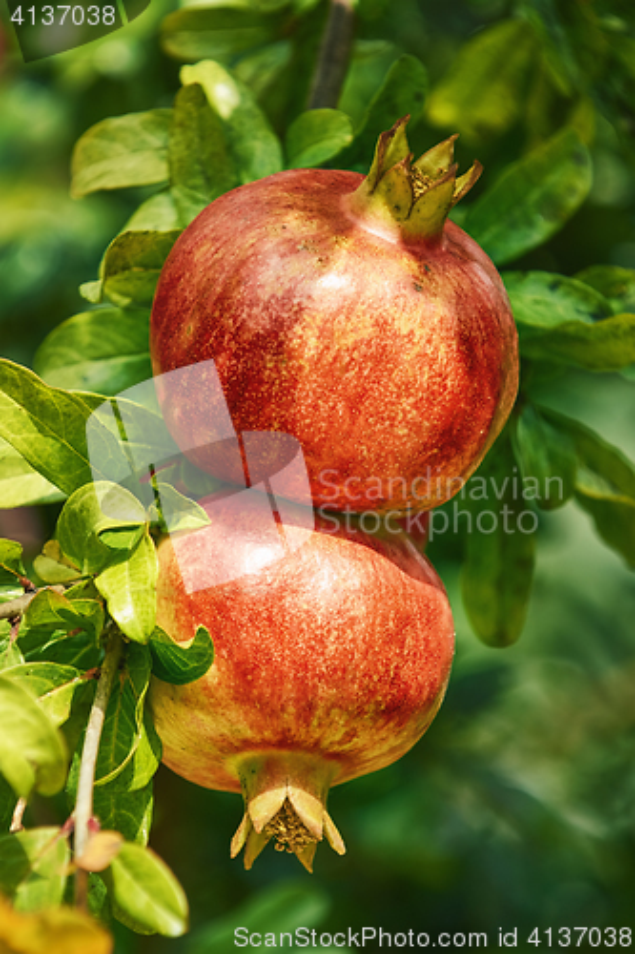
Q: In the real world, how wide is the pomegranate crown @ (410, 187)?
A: 0.031 meters
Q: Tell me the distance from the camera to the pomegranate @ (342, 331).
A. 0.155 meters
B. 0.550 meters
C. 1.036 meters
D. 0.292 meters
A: D
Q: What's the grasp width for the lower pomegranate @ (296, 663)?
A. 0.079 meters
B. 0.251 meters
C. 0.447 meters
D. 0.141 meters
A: A
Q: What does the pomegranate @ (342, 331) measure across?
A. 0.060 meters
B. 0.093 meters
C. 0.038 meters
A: B
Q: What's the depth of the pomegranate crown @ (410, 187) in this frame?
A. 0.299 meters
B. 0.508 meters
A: A
